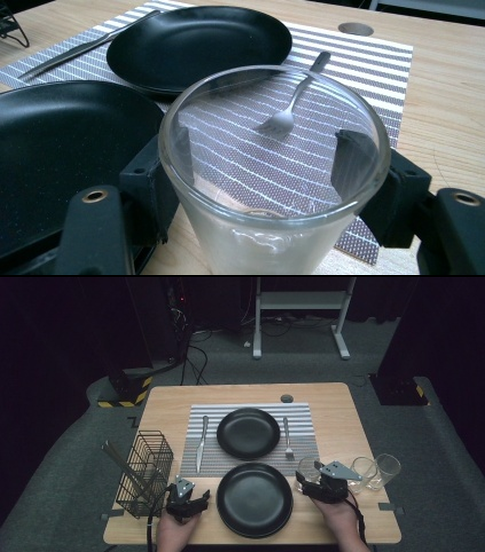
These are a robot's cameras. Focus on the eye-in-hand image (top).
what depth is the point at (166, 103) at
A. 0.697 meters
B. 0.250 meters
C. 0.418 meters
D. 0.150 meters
B
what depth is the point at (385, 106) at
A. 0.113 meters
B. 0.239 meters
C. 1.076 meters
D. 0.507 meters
B
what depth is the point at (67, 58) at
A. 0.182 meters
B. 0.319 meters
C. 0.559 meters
B
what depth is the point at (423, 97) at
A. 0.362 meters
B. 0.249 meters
B
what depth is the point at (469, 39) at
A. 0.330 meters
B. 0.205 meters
A
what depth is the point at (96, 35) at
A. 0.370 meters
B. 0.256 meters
A
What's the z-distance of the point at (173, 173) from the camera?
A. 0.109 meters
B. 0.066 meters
B
